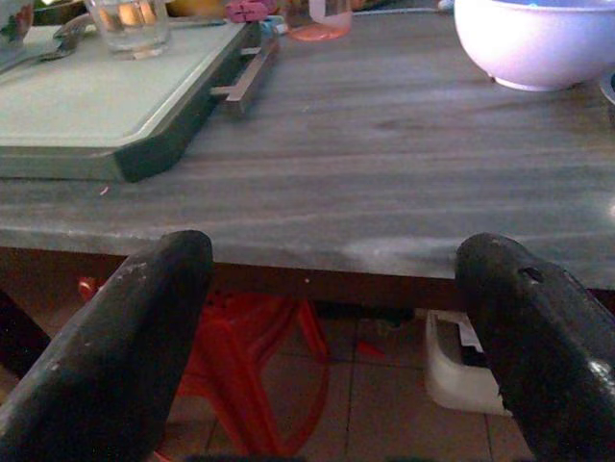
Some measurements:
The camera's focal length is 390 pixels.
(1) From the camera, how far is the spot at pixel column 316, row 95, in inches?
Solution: 11.5 inches
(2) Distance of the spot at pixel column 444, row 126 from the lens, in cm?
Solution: 24.9 centimeters
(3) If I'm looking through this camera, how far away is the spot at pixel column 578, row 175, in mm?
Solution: 205 millimeters
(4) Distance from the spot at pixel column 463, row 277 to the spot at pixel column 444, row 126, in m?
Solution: 0.175 meters
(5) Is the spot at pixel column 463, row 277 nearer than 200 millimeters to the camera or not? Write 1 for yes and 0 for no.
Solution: 1
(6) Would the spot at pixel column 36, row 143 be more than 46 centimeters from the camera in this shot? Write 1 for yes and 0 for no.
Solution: 0
